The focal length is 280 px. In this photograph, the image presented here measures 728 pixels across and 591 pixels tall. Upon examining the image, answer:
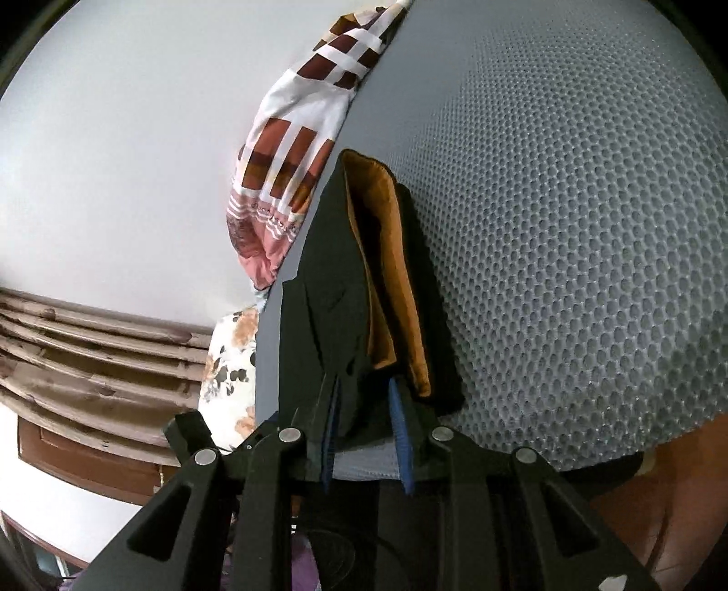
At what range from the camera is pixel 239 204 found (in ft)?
1.879

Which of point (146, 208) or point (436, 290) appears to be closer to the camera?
point (436, 290)

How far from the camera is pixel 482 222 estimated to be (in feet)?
0.458

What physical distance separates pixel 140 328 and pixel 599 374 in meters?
1.637

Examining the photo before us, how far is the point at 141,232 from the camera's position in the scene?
0.731m

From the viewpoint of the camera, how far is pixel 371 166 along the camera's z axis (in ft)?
0.592

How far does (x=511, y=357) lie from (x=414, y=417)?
0.058 m

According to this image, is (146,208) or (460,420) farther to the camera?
(146,208)

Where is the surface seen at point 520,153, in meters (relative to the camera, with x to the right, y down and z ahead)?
(0.084, -0.082, 0.115)

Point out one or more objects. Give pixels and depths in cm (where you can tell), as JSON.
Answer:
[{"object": "pants", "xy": [337, 296]}, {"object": "floral cushion", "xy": [228, 364], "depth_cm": 101.6}]

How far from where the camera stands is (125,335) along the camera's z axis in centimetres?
107.7

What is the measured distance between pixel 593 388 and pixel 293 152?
0.564 metres

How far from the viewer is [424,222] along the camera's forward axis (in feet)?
0.616

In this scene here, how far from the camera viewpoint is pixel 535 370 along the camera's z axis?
0.101 m

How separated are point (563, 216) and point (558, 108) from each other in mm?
63

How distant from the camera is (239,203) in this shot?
57.1cm

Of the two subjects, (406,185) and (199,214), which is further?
(199,214)

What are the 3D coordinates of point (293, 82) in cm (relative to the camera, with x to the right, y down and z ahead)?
(-12.3, -40.2, 36.8)
